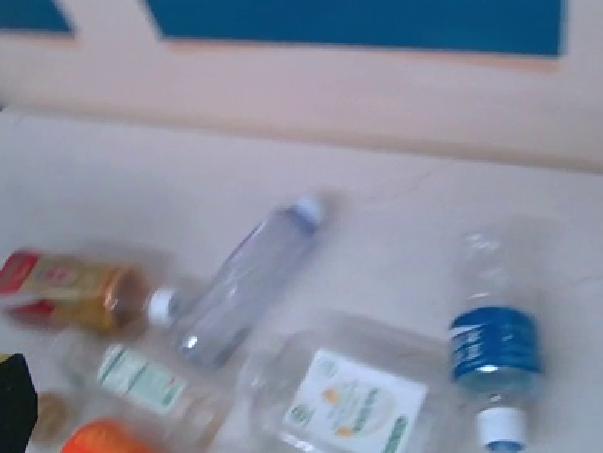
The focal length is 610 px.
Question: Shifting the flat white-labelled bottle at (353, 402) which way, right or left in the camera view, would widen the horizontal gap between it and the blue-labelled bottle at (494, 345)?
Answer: Left.

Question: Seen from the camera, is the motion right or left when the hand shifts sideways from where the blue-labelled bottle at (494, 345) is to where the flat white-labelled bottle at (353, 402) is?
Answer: Left.

